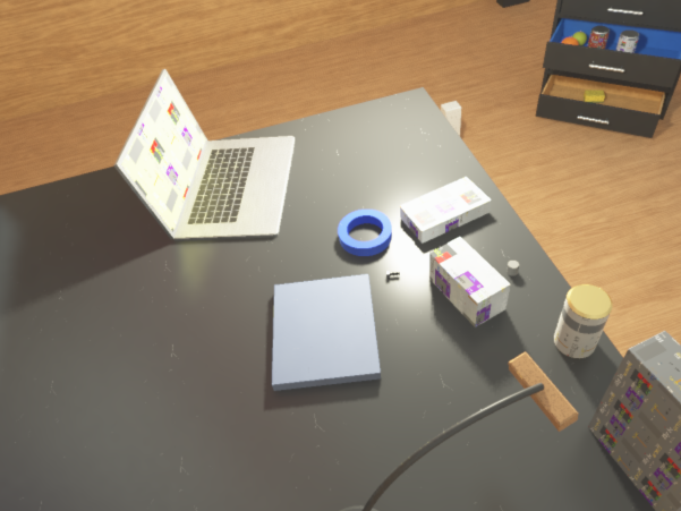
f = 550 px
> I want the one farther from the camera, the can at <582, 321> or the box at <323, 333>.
The box
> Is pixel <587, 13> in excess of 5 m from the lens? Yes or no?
No
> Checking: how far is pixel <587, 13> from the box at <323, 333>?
2.147 m
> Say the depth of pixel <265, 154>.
1.351 m
